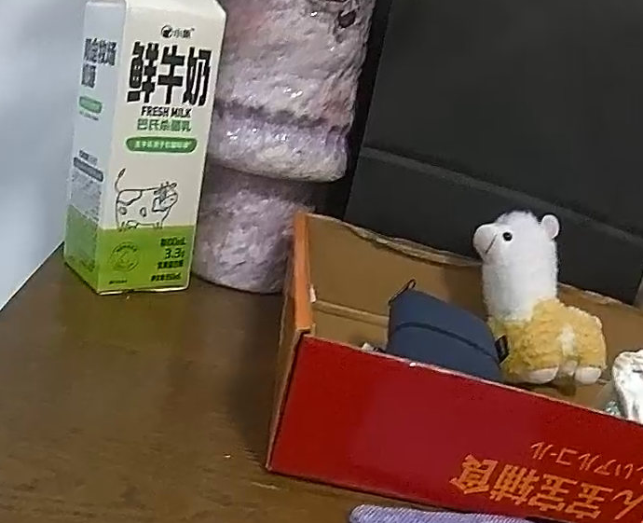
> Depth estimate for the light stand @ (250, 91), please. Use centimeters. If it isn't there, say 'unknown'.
unknown
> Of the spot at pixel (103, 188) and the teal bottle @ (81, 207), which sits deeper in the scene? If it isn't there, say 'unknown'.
unknown
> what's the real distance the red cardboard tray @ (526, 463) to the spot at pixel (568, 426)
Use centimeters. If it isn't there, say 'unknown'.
3 centimetres
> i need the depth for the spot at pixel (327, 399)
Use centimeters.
30 centimetres
